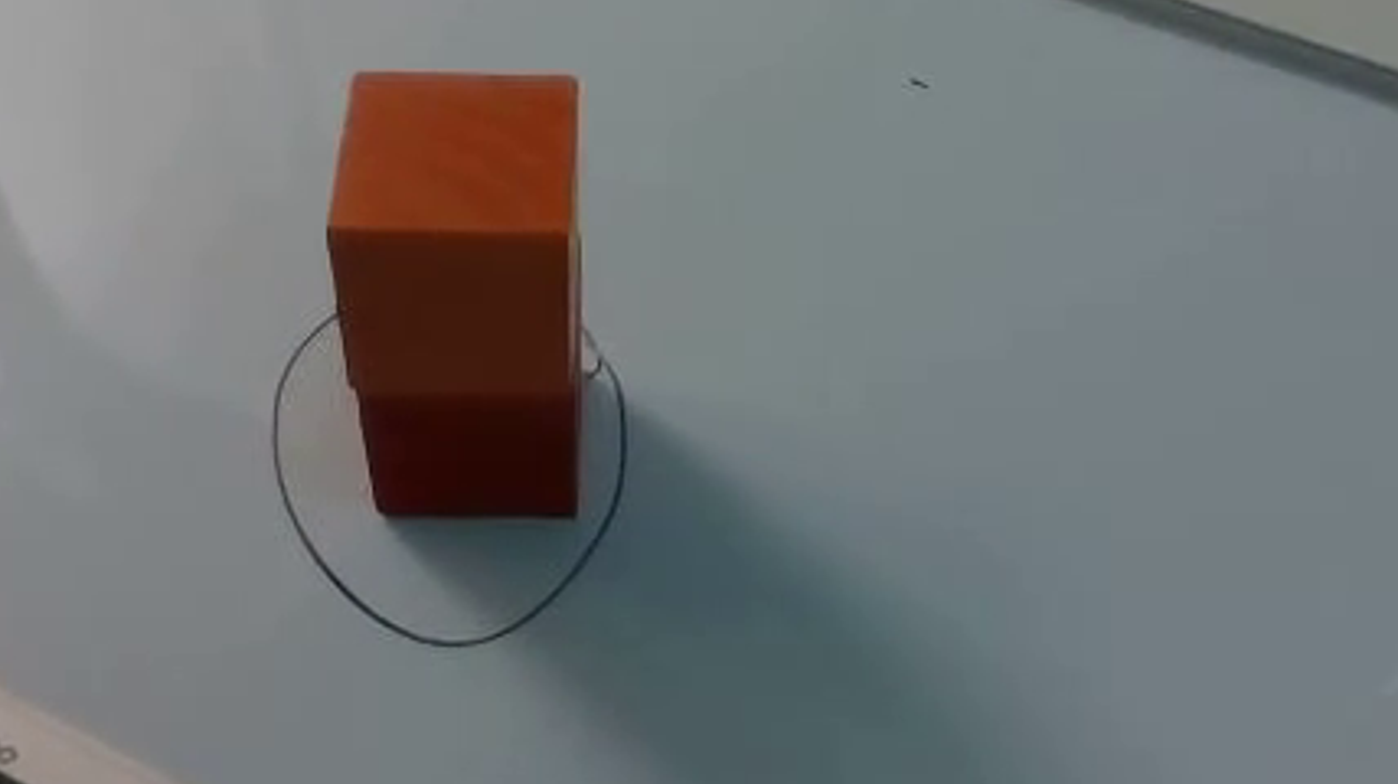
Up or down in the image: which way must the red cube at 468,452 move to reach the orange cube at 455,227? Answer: Up.
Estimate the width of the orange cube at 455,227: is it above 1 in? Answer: Yes.
